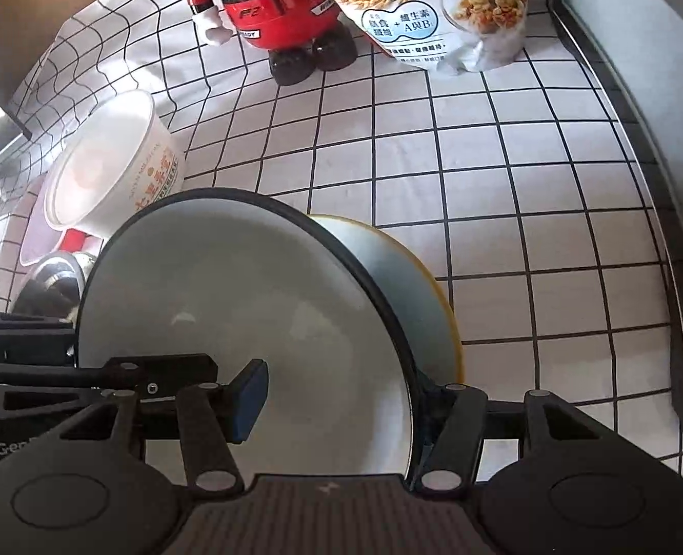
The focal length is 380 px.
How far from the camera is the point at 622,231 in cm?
19.5

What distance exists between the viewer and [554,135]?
23.4cm

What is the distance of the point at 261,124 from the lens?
329 mm

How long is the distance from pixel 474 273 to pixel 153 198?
0.257 meters

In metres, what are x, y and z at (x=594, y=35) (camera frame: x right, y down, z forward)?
(0.199, -0.188, 0.205)

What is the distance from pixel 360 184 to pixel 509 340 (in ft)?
0.484

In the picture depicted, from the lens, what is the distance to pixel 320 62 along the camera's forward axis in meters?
0.328

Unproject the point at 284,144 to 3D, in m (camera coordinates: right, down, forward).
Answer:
(-0.047, -0.112, 0.308)

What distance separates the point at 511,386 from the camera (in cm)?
18.8

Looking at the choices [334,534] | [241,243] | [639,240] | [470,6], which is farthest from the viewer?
[470,6]

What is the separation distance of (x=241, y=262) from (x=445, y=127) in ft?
0.658

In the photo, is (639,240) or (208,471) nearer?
(208,471)

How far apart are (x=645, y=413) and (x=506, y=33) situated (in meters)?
0.289

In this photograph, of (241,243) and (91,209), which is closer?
(241,243)

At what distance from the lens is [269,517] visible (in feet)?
0.155

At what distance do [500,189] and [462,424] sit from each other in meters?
0.199

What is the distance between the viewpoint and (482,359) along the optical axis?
19.9 cm

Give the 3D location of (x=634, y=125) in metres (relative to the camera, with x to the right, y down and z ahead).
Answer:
(0.190, -0.098, 0.179)

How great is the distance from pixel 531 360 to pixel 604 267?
0.075 m

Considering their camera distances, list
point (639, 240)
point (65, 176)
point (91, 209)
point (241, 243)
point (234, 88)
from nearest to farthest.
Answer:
1. point (241, 243)
2. point (639, 240)
3. point (91, 209)
4. point (65, 176)
5. point (234, 88)

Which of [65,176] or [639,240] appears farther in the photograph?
[65,176]

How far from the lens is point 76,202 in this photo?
0.299m

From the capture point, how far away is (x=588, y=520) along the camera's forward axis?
0.133 ft
